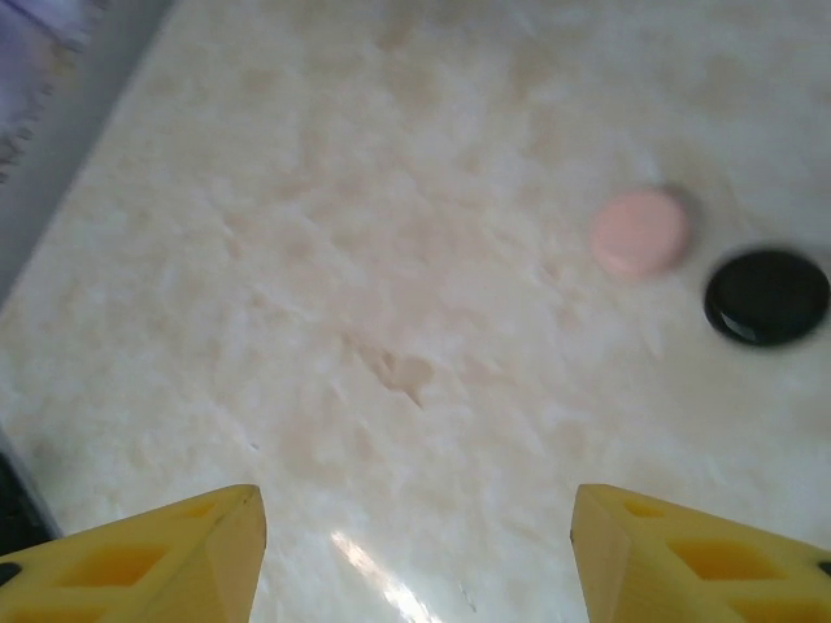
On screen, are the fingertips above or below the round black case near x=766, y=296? below
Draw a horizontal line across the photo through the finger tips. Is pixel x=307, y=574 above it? no
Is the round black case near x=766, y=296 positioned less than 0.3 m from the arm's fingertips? yes
